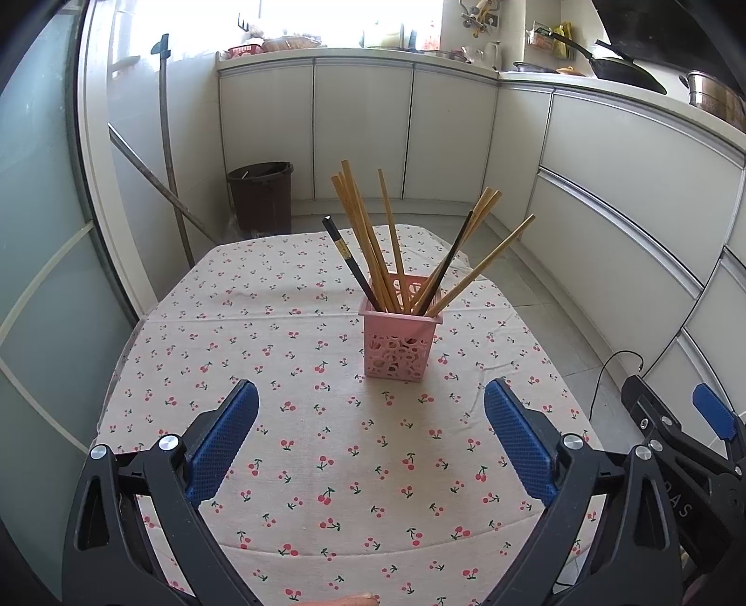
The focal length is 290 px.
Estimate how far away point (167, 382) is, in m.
0.290
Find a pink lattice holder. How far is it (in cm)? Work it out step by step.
Location: (397, 339)
Edge pixels: (364, 336), (429, 350)
Span in the image = √((429 − 364)² + (350 − 336)²) = 66 px
Physical span ≈ 6.9 cm
Distance from the camera = focal length × physical span ÷ span in the image = 290 × 6.9 ÷ 66 = 30.3 cm
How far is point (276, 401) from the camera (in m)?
0.294
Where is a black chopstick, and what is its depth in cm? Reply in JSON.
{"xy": [361, 280], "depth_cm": 26.6}
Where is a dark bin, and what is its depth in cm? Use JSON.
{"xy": [260, 188], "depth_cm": 87.3}
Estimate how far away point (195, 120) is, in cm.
70.0
